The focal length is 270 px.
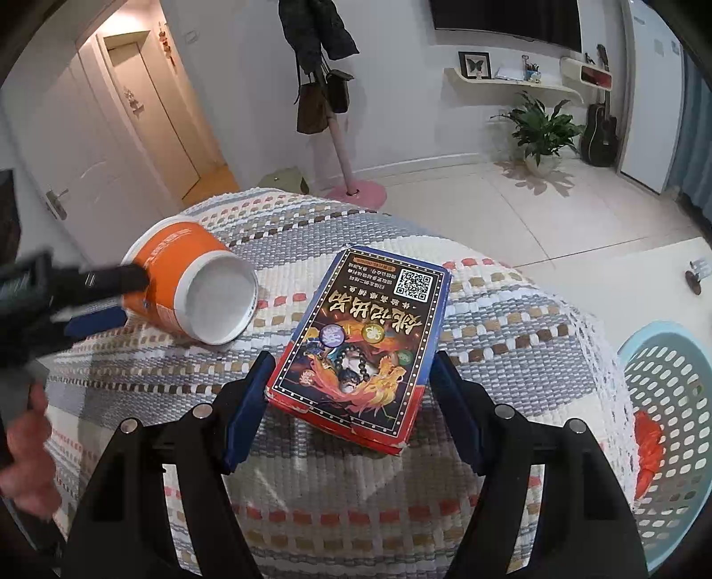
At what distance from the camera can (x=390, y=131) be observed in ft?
4.714

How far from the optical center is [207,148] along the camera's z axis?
101.90 inches

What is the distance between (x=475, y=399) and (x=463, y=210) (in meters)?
1.403

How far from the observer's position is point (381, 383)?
97 millimetres

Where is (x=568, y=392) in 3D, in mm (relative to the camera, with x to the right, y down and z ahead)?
(105, 51, 98)

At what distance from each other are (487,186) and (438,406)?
5.304 feet

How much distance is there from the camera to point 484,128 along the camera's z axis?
138.5cm

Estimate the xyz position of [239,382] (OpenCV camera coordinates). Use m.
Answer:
(-0.041, 0.033, 0.085)

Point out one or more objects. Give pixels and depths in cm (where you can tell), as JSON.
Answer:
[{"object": "printed box", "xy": [369, 338], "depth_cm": 10.9}, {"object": "light blue basket", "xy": [668, 401]}, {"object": "tablecloth", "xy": [511, 334], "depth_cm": 12.3}, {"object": "cup", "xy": [187, 280], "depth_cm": 11.8}]

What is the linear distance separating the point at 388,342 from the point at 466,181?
5.368 ft

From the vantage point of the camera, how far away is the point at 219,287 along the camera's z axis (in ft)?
0.447

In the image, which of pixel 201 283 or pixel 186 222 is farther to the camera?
pixel 186 222

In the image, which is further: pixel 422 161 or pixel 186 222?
pixel 422 161

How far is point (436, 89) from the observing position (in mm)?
1212

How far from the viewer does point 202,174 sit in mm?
2766

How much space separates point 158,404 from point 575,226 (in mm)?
1645

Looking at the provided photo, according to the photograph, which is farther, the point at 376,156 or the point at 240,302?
the point at 376,156

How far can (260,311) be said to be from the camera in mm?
161
